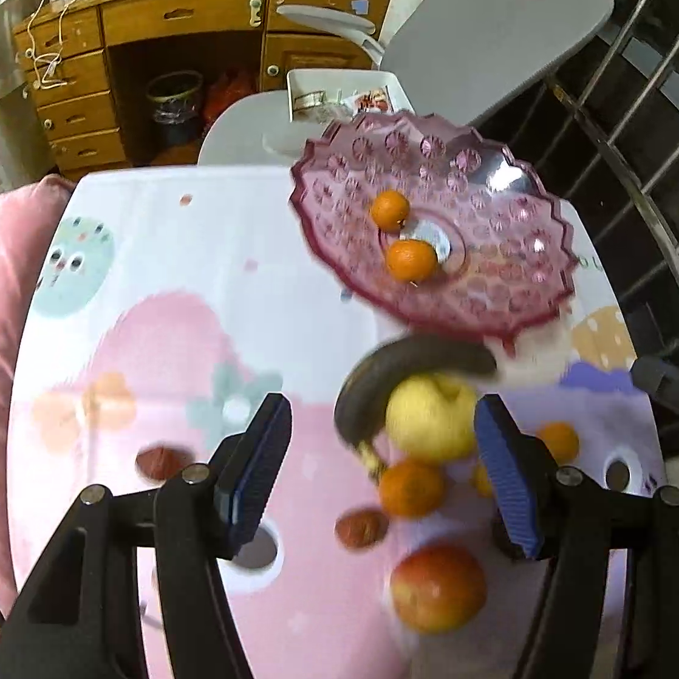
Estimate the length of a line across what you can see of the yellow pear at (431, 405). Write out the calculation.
Real span ≈ 6.1 cm
Edges: (428, 462), (433, 374)
Apparent span = √((433 − 428)² + (462 − 374)²) = 88 px
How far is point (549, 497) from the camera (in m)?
0.070
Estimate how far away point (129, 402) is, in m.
0.241
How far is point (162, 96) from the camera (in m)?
1.056
